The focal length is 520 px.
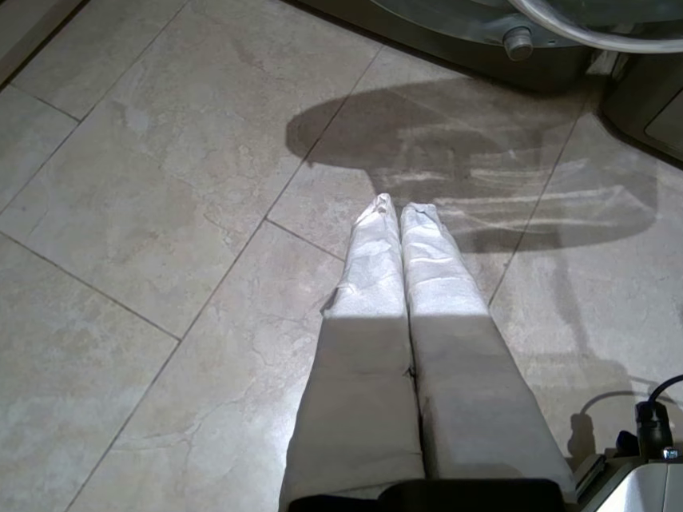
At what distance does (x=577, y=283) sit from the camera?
710 millimetres

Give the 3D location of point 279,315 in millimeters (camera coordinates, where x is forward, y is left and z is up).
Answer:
(700, 82, -79)

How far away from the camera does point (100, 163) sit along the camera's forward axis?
780mm

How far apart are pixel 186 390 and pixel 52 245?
0.943 ft

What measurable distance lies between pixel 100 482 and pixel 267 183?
0.44 metres

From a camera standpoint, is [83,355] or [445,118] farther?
[445,118]

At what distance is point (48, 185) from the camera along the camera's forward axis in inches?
30.16

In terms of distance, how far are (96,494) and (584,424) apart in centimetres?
60.1

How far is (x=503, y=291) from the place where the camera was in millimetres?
708

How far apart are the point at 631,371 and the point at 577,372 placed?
0.07m

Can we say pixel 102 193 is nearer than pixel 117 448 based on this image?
No

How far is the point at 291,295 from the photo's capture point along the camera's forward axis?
71.0 centimetres

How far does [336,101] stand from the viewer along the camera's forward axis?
81.7 cm

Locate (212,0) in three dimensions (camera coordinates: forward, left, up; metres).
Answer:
(0.884, 0.218, 0.433)

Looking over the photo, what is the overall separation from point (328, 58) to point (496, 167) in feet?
1.05

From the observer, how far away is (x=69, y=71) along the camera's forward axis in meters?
0.84

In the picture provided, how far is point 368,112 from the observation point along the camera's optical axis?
0.81m

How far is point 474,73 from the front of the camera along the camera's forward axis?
0.83 m

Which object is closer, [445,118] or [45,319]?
[45,319]

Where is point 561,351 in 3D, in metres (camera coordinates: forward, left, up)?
(0.679, -0.288, -0.124)

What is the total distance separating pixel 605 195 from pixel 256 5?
2.102ft
